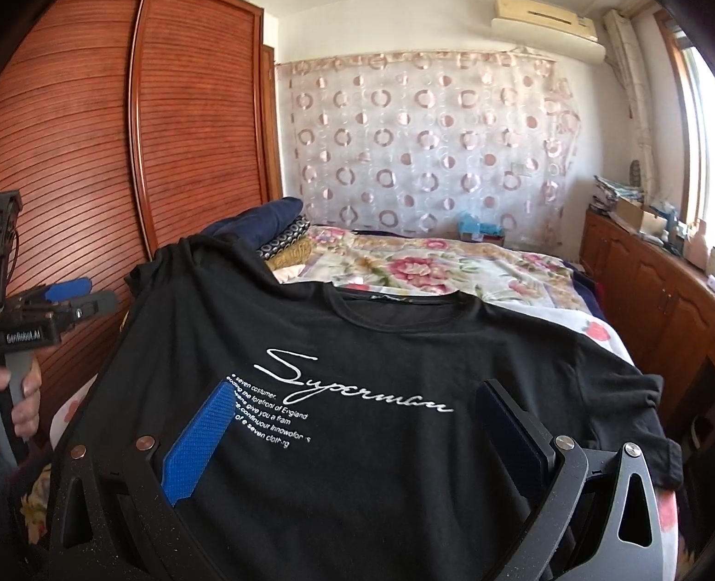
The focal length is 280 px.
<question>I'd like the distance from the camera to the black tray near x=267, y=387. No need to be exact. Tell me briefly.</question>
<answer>I don't see any black tray in this image.</answer>
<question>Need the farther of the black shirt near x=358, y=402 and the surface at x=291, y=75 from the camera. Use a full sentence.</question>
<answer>Of the black shirt near x=358, y=402 and the surface at x=291, y=75, the one sitting further away is the surface at x=291, y=75.</answer>
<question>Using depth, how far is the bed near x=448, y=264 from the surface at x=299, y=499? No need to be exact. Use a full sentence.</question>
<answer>The bed near x=448, y=264 and the surface at x=299, y=499 are 111 cm apart.</answer>
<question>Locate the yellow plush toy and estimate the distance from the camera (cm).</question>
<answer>I can't spot any yellow plush toy.</answer>
